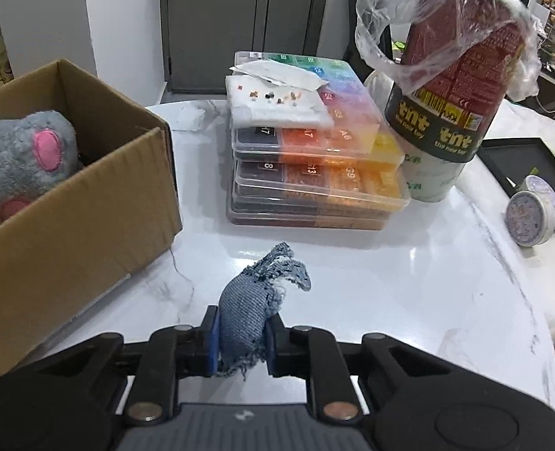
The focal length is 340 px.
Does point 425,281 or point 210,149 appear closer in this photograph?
point 425,281

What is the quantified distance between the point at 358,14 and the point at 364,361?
27.5 centimetres

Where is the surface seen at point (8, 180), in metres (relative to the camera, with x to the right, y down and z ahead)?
(-0.158, -0.028, 0.150)

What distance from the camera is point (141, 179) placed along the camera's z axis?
155 mm

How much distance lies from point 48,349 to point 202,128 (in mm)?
251

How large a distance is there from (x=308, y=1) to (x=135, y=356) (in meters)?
1.725

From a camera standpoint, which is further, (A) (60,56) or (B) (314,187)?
(A) (60,56)

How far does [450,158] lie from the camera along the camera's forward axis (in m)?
0.261

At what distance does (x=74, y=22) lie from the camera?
1.806ft

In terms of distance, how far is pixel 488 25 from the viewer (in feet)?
0.541

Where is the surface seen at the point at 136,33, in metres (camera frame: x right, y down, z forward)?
(-0.486, -0.702, 0.984)

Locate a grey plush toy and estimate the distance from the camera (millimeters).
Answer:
(22,158), 153 millimeters

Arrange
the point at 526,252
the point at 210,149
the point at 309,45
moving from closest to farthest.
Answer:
the point at 210,149
the point at 526,252
the point at 309,45

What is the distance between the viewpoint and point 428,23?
19.0cm

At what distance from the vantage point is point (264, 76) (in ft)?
0.882

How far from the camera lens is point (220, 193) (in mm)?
271

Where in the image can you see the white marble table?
(404, 275)

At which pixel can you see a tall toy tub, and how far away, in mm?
(449,113), 232 mm

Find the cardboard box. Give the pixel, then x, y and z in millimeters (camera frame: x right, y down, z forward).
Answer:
(36, 244), at (-104, 8, 118)

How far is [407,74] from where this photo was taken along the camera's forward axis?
0.208 meters

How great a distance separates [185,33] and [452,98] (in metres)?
1.618
